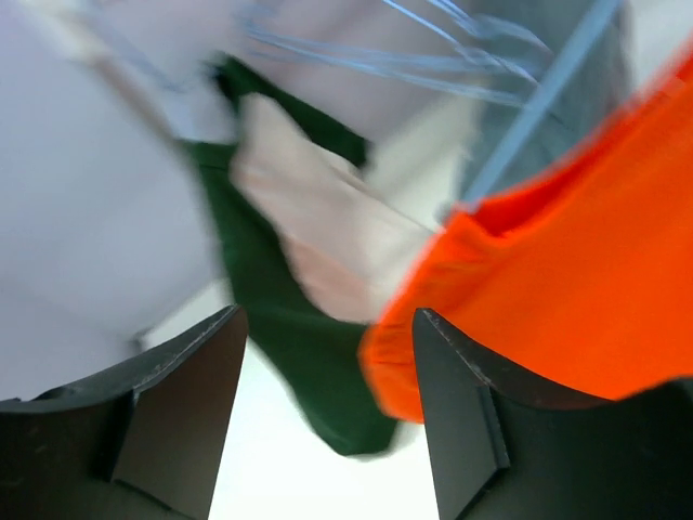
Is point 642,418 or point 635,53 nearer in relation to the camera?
point 642,418

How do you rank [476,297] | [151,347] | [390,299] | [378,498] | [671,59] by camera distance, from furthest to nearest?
1. [151,347]
2. [671,59]
3. [390,299]
4. [378,498]
5. [476,297]

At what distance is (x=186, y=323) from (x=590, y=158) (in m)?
0.731

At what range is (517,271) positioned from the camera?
23.0 centimetres

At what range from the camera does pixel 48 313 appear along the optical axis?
654mm

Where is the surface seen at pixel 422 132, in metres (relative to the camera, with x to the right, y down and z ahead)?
(0.144, -0.239, 0.756)

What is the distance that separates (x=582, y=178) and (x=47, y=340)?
0.703 m

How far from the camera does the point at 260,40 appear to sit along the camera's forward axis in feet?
1.906

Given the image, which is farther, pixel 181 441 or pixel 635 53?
pixel 635 53

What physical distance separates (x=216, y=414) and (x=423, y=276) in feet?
0.482

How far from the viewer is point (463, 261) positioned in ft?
0.728

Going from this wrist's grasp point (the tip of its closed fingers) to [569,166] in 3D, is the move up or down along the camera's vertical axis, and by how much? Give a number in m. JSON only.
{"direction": "up", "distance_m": 0.062}

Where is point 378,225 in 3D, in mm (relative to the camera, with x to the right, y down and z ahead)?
(56, -62, 652)

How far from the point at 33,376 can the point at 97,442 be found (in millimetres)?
624

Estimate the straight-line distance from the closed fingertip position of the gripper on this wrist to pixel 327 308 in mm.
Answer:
351

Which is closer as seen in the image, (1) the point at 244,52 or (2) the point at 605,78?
(2) the point at 605,78

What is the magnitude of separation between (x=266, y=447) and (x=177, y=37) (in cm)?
55.2

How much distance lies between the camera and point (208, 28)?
0.542 m

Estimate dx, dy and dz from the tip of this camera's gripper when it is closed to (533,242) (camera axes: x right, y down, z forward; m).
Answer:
(0.101, -0.029, 0.062)

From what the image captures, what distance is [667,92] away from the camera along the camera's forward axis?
0.564ft

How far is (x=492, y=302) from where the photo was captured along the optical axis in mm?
247

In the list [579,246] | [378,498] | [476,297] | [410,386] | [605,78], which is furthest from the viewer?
[378,498]

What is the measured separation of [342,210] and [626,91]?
381 millimetres

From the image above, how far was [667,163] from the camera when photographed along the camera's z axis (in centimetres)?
18.6

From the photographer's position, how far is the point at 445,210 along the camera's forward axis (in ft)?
2.049

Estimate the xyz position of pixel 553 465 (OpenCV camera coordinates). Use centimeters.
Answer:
(2.8, 2.6, 5.6)

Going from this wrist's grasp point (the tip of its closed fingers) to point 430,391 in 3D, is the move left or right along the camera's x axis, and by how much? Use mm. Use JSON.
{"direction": "right", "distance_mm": 30}
